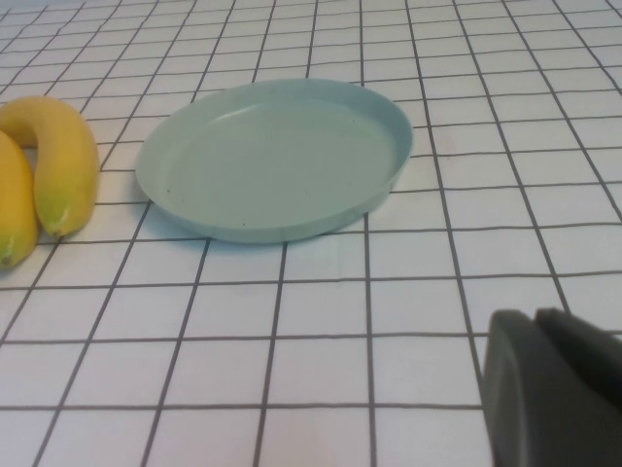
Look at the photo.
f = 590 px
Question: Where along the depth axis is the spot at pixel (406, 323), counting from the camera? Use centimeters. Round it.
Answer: It's roughly 30 cm from the lens.

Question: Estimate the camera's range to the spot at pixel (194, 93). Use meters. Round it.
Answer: The depth is 0.52 m.

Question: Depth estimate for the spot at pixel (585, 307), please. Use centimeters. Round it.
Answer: 30 cm.

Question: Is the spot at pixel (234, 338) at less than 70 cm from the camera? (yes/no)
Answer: Yes.

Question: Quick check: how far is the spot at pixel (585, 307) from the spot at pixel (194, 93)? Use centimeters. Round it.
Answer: Around 37 cm.

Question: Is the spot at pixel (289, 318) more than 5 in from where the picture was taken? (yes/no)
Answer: Yes.

